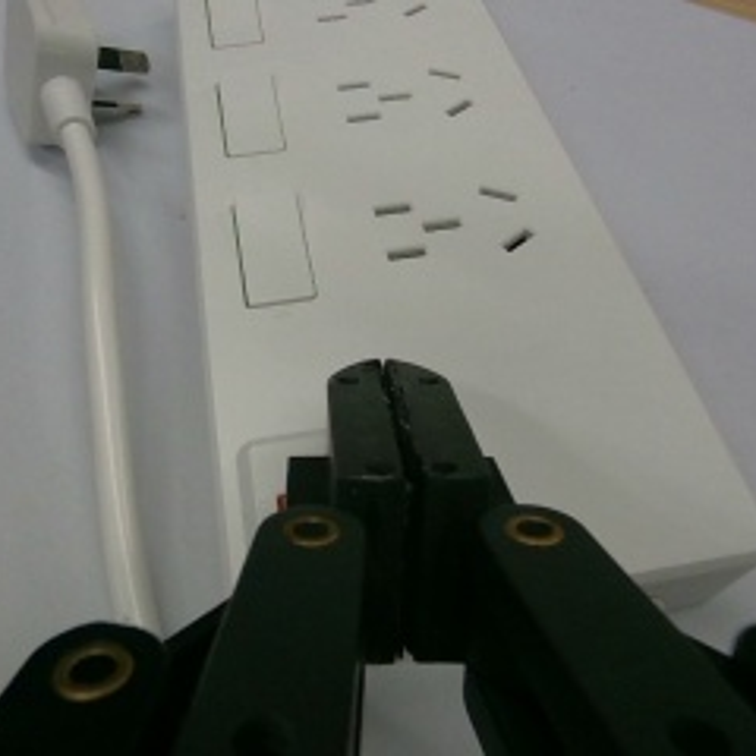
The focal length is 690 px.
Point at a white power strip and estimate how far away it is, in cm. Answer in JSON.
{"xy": [404, 240], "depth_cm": 13.9}
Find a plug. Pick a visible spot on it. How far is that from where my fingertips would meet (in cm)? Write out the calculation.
Where the fingertips would meet: at (377, 417), depth: about 11.2 cm
Plug: at (58, 55), depth: about 17.1 cm
Ahead = object depth - fingertip depth = 17.1 - 11.2 = 5.9 cm
Right of the fingertips: about -7.5 cm
Down from the fingertips: about -8.8 cm
Straight-line distance = sqrt(ahead^2 + right^2 + down^2) = sqrt(5.9^2 + (-7.5)^2 + (-8.8)^2) = 13.0 cm
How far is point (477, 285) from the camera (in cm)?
13.3
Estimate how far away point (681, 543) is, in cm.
10.5
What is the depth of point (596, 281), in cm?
13.3
